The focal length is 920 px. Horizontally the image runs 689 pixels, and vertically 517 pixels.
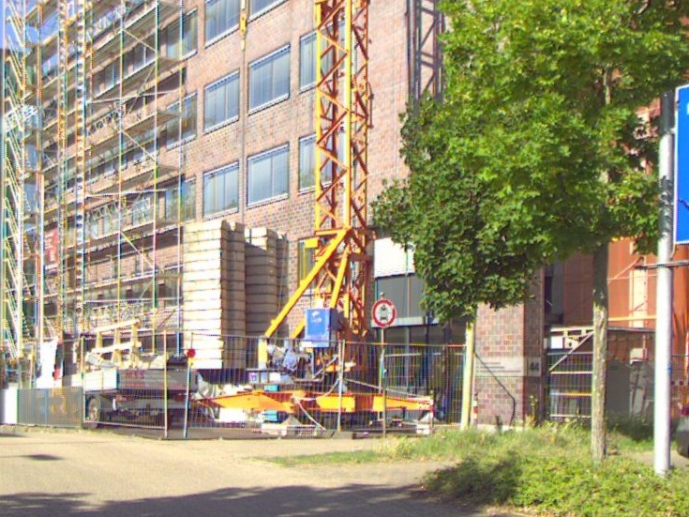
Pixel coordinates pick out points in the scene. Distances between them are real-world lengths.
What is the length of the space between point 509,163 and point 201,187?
86.9ft

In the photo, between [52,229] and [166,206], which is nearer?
[166,206]

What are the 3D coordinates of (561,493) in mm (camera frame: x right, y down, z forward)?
(2226, 2343, 9823)

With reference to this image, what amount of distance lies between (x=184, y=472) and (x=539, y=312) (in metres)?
16.2

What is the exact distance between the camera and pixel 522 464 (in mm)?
10413

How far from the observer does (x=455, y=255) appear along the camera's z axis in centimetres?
1594

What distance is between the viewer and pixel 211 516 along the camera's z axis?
8.61 m

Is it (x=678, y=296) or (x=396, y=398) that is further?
(x=678, y=296)

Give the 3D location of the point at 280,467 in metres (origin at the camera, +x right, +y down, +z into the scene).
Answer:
(-0.85, 2.70, 12.29)

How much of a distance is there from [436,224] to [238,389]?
361 inches

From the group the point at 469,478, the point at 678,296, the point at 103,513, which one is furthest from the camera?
the point at 678,296

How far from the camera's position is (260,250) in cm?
2489

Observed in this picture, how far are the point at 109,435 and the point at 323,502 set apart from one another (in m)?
7.16

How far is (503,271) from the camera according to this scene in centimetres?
1590

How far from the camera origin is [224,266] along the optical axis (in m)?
23.7

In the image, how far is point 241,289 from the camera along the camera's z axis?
81.5 feet

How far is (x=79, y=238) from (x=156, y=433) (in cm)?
2258

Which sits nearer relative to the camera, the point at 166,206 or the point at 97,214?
the point at 166,206

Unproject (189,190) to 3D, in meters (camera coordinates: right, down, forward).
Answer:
(-5.93, -2.52, 35.35)

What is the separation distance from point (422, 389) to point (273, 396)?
3.70 metres

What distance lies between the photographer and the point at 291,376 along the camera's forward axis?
22869 millimetres

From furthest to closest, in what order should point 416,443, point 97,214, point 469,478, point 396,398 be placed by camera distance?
point 97,214 → point 396,398 → point 416,443 → point 469,478

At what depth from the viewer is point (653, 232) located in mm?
10152
